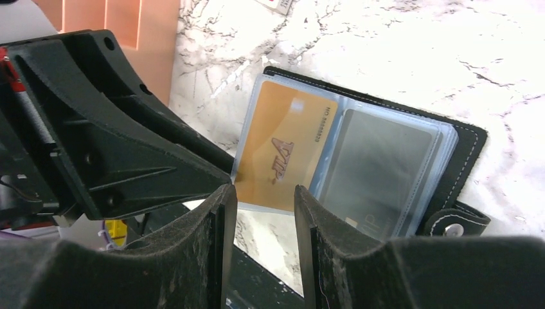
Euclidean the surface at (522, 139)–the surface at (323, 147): 0.104 metres
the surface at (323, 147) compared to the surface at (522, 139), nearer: the surface at (522, 139)
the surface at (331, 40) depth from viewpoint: 0.198 metres
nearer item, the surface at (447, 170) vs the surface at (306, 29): the surface at (447, 170)
